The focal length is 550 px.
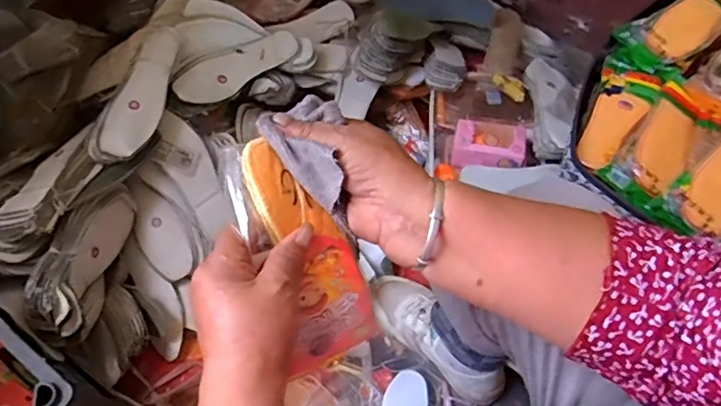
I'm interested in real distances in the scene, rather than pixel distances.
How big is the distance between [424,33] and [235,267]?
0.737 metres

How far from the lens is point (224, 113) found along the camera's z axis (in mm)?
940

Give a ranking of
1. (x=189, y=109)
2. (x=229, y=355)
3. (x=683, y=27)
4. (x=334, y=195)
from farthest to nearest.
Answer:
1. (x=189, y=109)
2. (x=683, y=27)
3. (x=334, y=195)
4. (x=229, y=355)

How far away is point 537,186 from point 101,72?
28.09 inches

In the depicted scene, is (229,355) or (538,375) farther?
(538,375)

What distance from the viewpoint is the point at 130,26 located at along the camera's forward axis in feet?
3.101

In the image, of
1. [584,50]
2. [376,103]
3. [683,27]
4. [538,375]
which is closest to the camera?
[538,375]

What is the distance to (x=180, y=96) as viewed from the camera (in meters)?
0.864

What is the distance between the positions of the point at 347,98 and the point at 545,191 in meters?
0.355

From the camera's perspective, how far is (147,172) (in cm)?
80.9

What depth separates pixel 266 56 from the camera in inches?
36.31

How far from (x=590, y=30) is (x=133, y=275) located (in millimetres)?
938

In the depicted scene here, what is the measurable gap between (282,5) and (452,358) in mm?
704

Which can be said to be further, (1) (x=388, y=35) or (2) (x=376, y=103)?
(2) (x=376, y=103)

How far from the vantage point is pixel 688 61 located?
27.87 inches

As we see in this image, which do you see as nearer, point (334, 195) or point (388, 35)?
point (334, 195)

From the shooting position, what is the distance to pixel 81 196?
742 mm

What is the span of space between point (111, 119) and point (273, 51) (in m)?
0.289

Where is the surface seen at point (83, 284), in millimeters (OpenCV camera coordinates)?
(-366, 108, 726)

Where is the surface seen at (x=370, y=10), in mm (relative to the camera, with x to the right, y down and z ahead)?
(20, -378, 1078)

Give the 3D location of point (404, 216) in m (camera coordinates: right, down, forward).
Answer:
(0.028, 0.009, 0.354)

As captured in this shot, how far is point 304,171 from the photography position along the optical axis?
368 millimetres

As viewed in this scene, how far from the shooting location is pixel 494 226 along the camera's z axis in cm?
34.7
